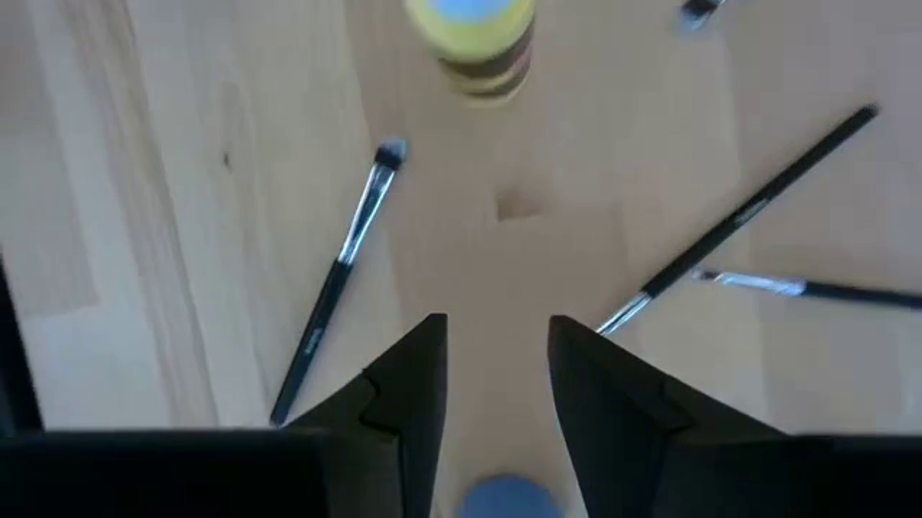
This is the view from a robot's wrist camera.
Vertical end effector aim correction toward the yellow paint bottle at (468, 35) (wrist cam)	Up.
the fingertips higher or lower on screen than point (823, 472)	Higher.
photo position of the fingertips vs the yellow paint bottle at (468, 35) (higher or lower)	Lower.
